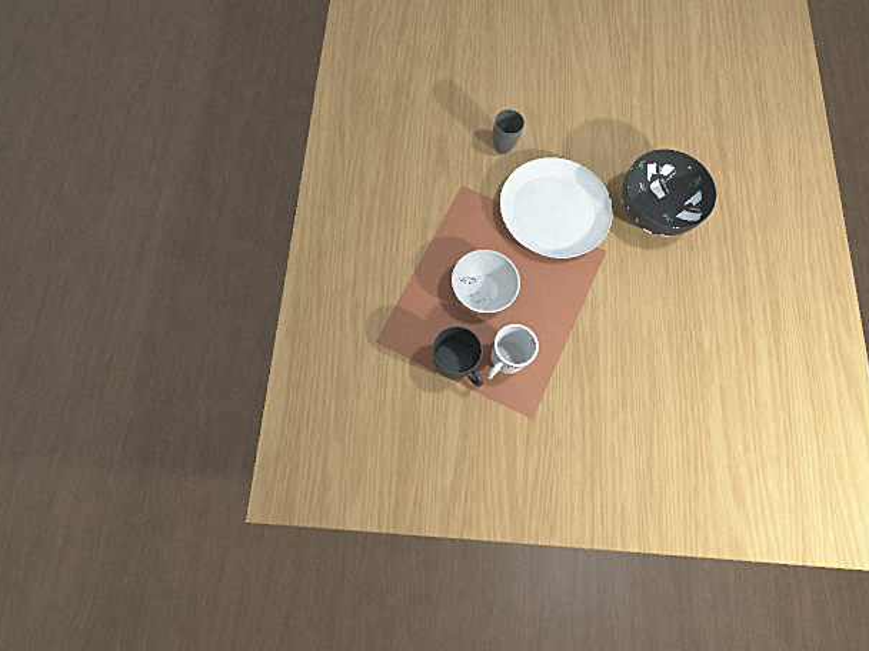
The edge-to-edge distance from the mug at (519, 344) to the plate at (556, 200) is 0.182 m.
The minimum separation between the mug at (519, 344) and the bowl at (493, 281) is 0.042 m.
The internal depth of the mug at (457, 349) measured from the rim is 0.066 m.
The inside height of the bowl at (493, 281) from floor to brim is 0.040 m.
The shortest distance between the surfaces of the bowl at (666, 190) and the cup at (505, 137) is 0.229 m.
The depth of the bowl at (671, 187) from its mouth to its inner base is 0.083 m.
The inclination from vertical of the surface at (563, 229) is 90 deg.
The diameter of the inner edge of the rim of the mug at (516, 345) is 0.071 m.
